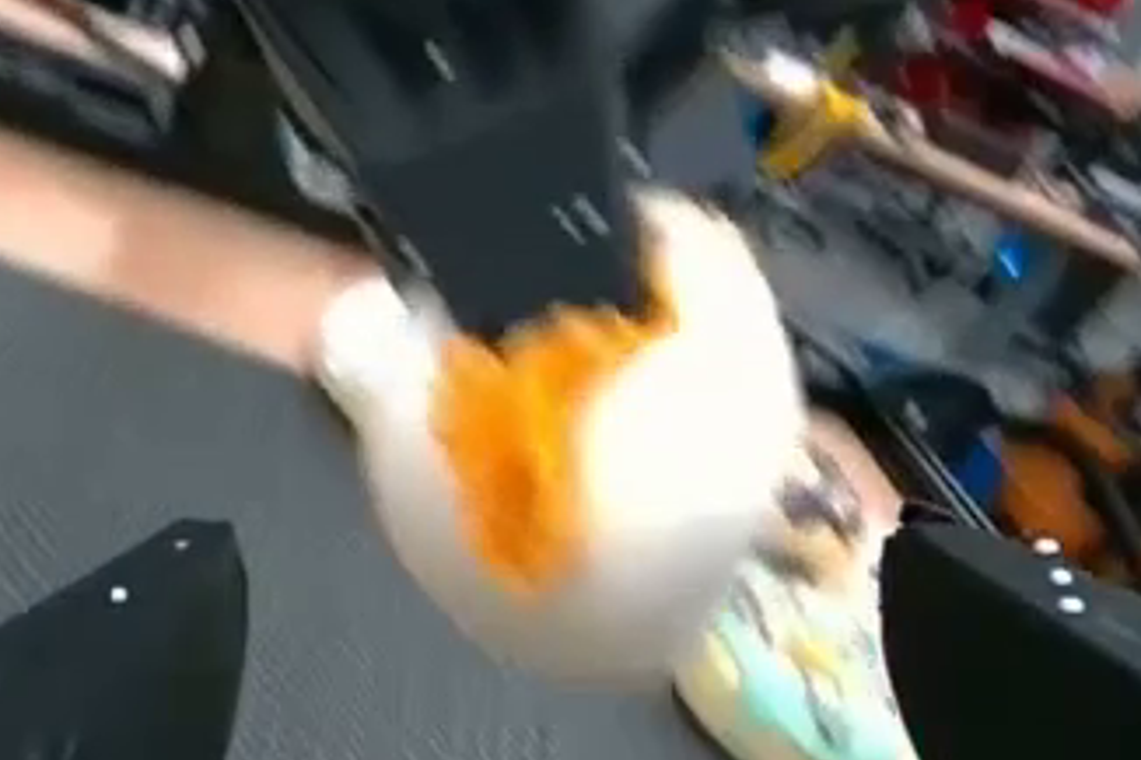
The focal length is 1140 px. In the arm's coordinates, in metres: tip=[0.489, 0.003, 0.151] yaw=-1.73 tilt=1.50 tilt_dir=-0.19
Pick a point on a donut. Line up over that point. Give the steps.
Donut: at (575, 474)
Where the gripper would land: (563, 546)
Gap right in the picture ≈ -0.003 m
Gap up in the picture ≈ -0.001 m
Picture right, in the arm's axes = (cos(yaw), sin(yaw)) = (cos(-1.73), sin(-1.73)) = (-0.159, -0.987)
Picture up, in the arm's axes = (-sin(yaw), cos(yaw)) = (0.987, -0.159)
Move = gap right × picture right + gap up × picture up = -0.003 × (-0.159, -0.987) + (-0.001) × (0.987, -0.159) = (-0.001, 0.003) m
Goal = tip + move = (0.489, 0.003) + (-0.001, 0.003) = (0.488, 0.006) m
Length of the move = √((-0.001)² + 0.003²) = 0.003 m
Lined up to begin with (within 0.02 m)? 0.003 < 0.02, so yes
